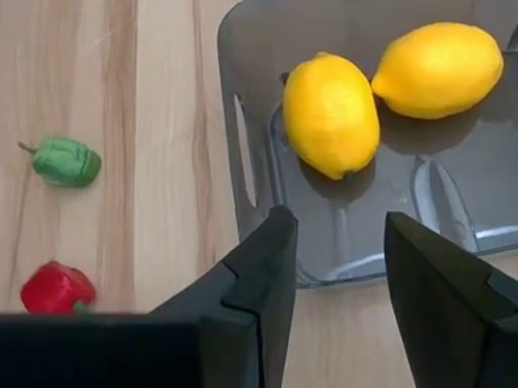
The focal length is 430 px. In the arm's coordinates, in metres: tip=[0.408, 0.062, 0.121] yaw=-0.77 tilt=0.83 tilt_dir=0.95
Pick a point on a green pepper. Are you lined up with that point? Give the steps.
Green pepper: pixel (66, 162)
Spot straight below the gripper: (365, 295)
Error right in the picture ≈ -0.170 m
Error up in the picture ≈ 0.073 m
Picture right, in the arm's axes = (cos(yaw), sin(yaw)) = (cos(-0.77), sin(-0.77)) = (0.718, -0.696)
Picture up, in the arm's axes = (-sin(yaw), cos(yaw)) = (0.696, 0.718)
Move = error right * picture right + error up * picture up = -0.170 * (0.718, -0.696) + 0.073 * (0.696, 0.718) = (-0.071, 0.171) m
Target = tip + move = (0.408, 0.062) + (-0.071, 0.171) = (0.337, 0.233) m
Distance to move = sqrt((-0.071)^2 + 0.171^2) = 0.185 m
Lined up (within 0.02 m)? 0.185 >= 0.02, so no
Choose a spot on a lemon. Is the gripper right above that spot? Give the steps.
Lemon: pixel (439, 73)
Spot straight below the gripper: (365, 295)
Error right in the picture ≈ 0.045 m
Error up in the picture ≈ 0.099 m
Picture right, in the arm's axes = (cos(yaw), sin(yaw)) = (cos(-0.77), sin(-0.77)) = (0.718, -0.696)
Picture up, in the arm's axes = (-sin(yaw), cos(yaw)) = (0.696, 0.718)
Move = error right * picture right + error up * picture up = 0.045 * (0.718, -0.696) + 0.099 * (0.696, 0.718) = (0.101, 0.040) m
Target = tip + move = (0.408, 0.062) + (0.101, 0.040) = (0.509, 0.102) m
Distance to move = sqrt(0.101^2 + 0.040^2) = 0.109 m
Lined up (within 0.02 m)? 0.109 >= 0.02, so no
